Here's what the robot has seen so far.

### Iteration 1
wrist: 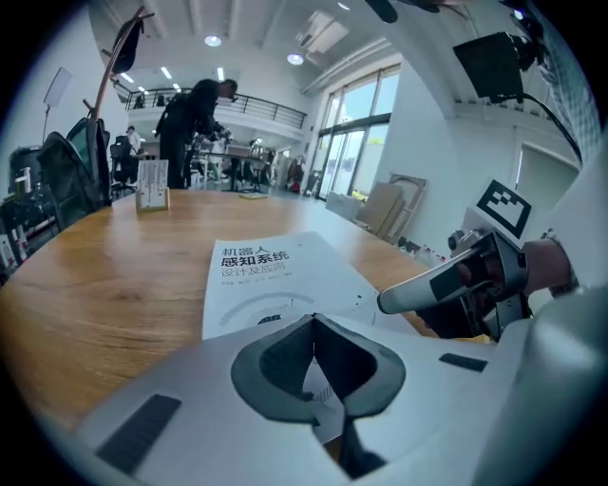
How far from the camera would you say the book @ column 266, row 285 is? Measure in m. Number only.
0.160
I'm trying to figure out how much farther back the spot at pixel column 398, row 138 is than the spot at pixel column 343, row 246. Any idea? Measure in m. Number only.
1.796
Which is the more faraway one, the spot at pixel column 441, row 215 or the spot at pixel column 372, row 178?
spot at pixel column 372, row 178
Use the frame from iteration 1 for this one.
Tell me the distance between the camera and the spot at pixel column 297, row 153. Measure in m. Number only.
5.212

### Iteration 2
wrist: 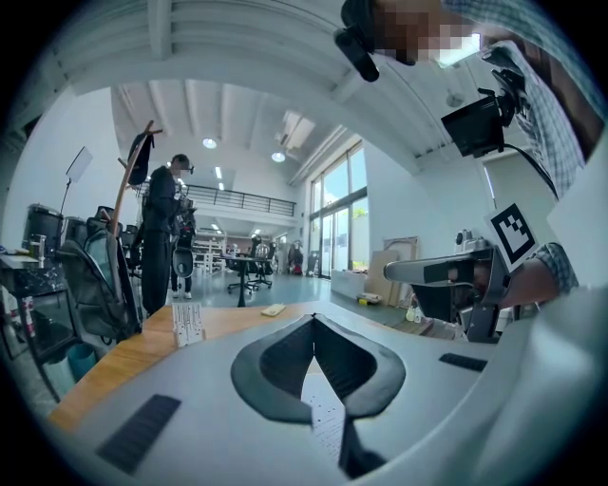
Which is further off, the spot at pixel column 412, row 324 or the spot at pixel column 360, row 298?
spot at pixel column 360, row 298
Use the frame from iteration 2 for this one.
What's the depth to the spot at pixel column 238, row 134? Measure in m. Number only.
4.432
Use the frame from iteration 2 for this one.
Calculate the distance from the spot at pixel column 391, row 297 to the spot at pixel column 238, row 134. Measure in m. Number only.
6.958
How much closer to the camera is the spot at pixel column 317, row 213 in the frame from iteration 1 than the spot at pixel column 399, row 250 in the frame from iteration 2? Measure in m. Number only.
1.755
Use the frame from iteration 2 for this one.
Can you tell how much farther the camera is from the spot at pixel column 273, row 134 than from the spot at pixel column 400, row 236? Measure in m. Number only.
1.998
